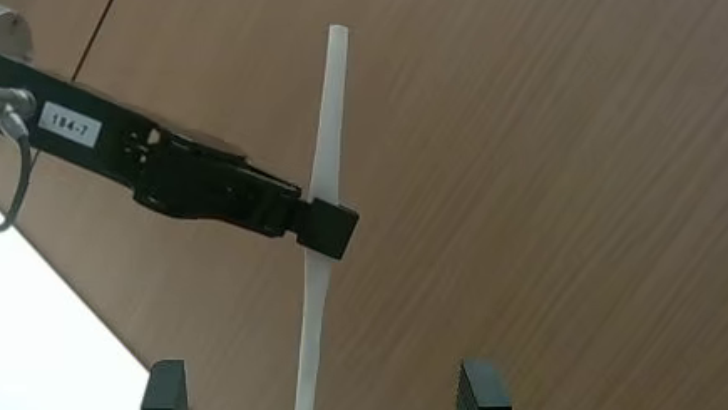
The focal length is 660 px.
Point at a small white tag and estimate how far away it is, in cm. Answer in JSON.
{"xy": [61, 119], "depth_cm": 22.5}
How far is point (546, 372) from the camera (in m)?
0.440
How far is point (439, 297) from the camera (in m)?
0.481
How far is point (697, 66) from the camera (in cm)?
39.9
